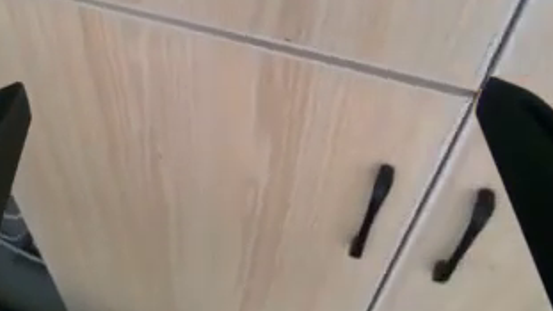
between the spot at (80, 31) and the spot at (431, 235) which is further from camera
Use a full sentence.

Of the spot at (80, 31) and the spot at (431, 235), the one farther from the camera is the spot at (431, 235).

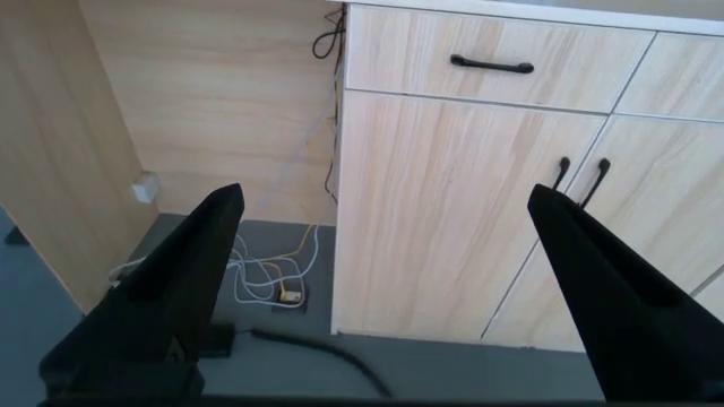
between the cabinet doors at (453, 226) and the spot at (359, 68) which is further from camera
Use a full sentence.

Of the cabinet doors at (453, 226) and the spot at (359, 68), the one farther from the camera is the cabinet doors at (453, 226).

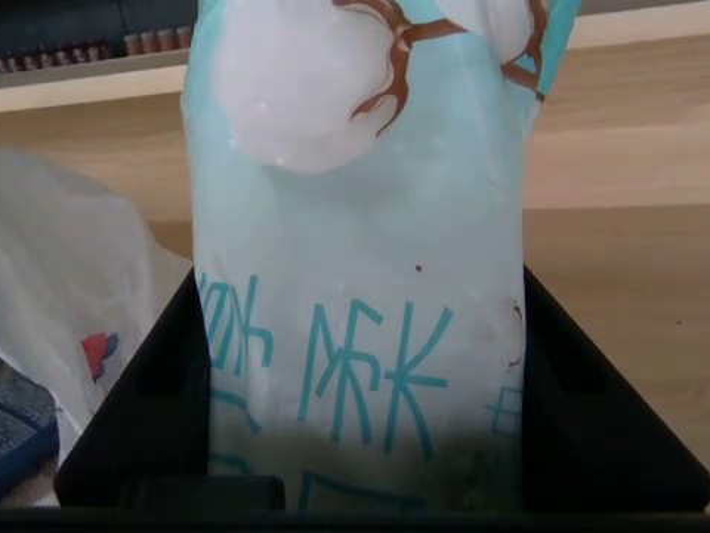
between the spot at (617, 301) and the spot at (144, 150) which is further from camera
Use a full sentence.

Of the spot at (617, 301) and the spot at (144, 150), the one farther from the camera is the spot at (144, 150).

